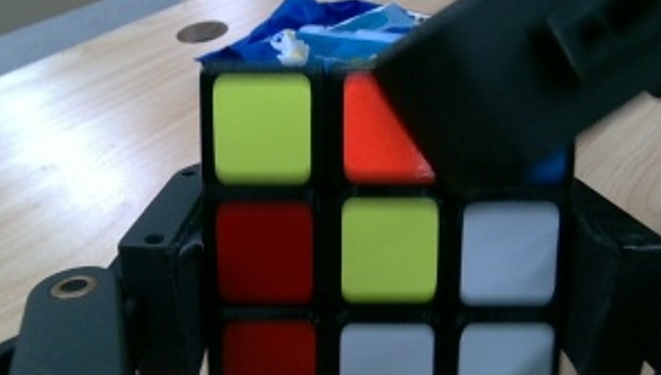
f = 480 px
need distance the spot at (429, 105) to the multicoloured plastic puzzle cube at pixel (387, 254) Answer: 2.5 cm.
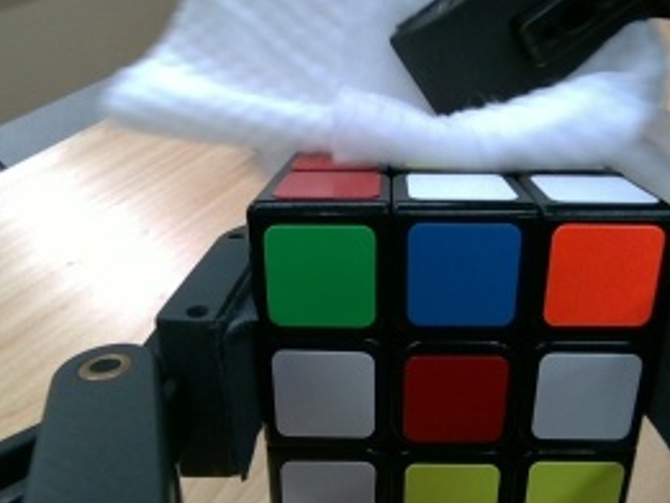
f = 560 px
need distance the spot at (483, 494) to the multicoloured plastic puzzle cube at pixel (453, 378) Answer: 2.1 cm.
